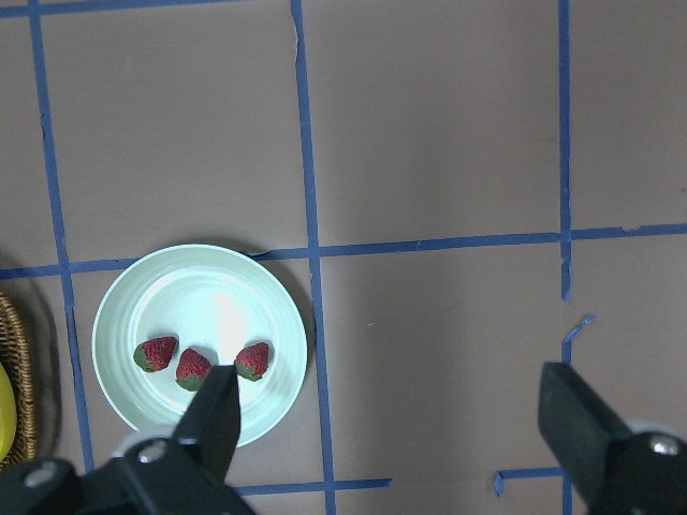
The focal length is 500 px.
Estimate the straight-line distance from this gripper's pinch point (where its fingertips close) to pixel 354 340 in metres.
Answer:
0.33

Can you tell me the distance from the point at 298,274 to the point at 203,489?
1.289 feet

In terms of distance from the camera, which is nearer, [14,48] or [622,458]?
[622,458]

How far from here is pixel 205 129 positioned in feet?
1.51

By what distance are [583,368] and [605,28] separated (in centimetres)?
31.6

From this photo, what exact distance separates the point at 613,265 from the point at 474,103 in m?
0.20

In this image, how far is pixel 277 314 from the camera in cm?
46.9

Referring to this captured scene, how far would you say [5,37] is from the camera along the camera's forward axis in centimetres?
45.2

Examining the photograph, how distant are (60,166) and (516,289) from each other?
17.37 inches

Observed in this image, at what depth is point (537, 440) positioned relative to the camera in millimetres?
490

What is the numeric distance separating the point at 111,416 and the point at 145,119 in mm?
288

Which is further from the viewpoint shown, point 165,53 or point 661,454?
point 165,53

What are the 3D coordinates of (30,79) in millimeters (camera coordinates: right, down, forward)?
(-293, -161, 456)

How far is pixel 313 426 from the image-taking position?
0.49m

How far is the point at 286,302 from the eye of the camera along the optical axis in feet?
1.52

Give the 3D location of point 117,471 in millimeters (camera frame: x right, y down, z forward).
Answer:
(-45, 41, 96)

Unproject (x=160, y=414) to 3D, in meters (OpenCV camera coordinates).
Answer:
(-0.183, 0.152, 0.479)

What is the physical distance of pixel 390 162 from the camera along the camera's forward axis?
1.521 feet

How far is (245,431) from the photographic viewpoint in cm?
47.5

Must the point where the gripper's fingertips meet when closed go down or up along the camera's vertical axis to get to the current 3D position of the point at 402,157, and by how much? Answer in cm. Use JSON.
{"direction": "up", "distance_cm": 13.0}

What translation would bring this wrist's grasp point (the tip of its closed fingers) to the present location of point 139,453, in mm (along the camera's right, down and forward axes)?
(-53, 0, -62)

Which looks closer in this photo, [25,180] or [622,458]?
[622,458]

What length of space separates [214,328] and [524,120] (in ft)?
1.14

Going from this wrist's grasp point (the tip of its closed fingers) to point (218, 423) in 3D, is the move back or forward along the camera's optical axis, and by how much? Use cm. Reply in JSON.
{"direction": "back", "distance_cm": 3.6}

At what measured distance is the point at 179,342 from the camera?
47.8 cm
